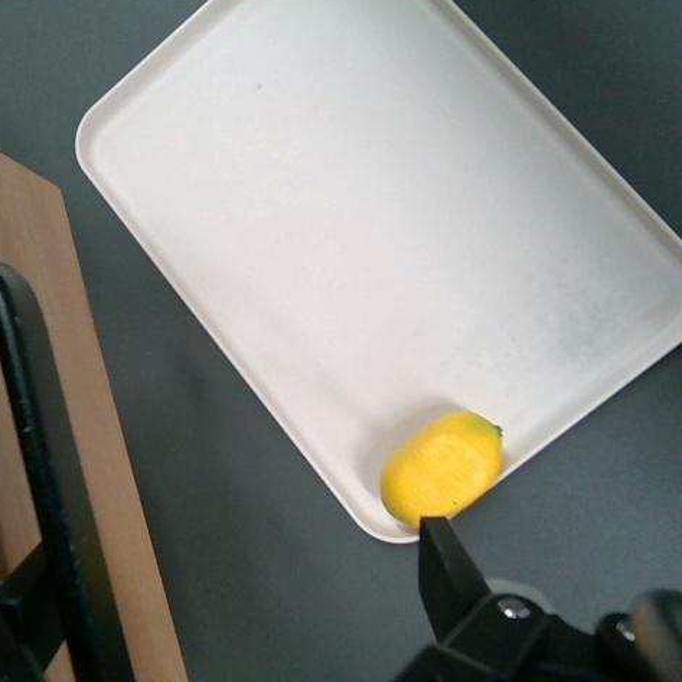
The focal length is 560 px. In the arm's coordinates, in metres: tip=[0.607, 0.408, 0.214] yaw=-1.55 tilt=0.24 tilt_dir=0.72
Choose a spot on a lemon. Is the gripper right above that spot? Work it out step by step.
Lemon: at (449, 462)
Where the gripper would land: (326, 432)
Offset right in the picture ~ 0.075 m
Offset up in the picture ~ -0.012 m
Picture right, in the arm's axes = (cos(yaw), sin(yaw)) = (cos(-1.55), sin(-1.55)) = (0.021, -1.000)
Picture up, in the arm's axes = (-sin(yaw), cos(yaw)) = (1.000, 0.021)
Move = offset right * picture right + offset up * picture up = 0.075 * (0.021, -1.000) + (-0.012) * (1.000, 0.021) = (-0.010, -0.075) m
Goal = tip + move = (0.607, 0.408) + (-0.010, -0.075) = (0.597, 0.333) m
Distance to move = sqrt((-0.010)**2 + (-0.075)**2) = 0.076 m
Lined up (within 0.02 m)? 0.076 >= 0.02, so no
